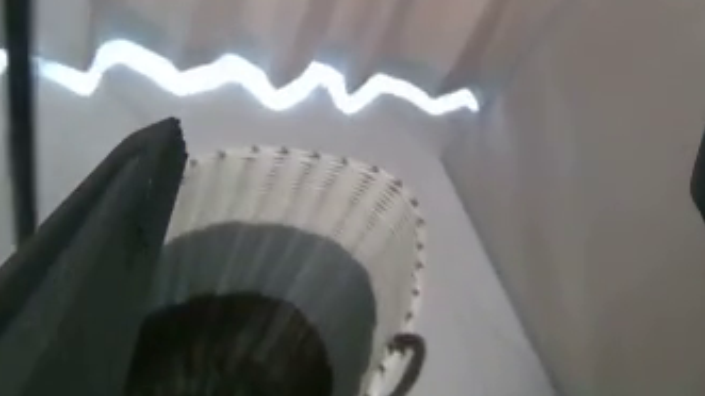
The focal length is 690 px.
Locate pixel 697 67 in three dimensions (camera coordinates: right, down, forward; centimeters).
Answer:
(56.2, -21.3, 107.4)

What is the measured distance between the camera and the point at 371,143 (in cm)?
153.0

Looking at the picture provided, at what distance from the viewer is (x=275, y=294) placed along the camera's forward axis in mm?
1055

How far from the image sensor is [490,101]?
1511 mm

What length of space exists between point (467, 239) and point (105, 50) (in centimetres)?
85.8

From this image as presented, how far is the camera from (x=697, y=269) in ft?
3.528

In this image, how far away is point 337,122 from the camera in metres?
1.535

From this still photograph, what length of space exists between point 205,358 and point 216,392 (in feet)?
0.181

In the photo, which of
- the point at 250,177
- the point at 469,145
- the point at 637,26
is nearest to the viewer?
the point at 250,177

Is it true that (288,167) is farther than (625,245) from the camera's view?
No

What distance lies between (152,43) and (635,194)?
100.6 cm

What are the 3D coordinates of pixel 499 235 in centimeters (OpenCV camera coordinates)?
(31.4, 7.7, 145.7)

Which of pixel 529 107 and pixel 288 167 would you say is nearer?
pixel 288 167

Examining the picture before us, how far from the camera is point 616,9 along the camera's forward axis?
122.4cm

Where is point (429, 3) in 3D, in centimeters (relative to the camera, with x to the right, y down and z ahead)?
(16.4, -41.5, 142.9)

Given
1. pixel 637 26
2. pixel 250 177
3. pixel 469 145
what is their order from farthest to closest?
1. pixel 469 145
2. pixel 637 26
3. pixel 250 177

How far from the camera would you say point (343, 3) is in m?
1.412

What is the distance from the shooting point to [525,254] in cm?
139.7

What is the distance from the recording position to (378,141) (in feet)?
5.060

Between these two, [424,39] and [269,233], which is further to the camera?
[424,39]

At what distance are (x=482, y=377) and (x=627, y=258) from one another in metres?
0.343

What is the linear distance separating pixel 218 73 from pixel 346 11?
0.310 m

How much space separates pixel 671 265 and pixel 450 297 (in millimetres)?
426
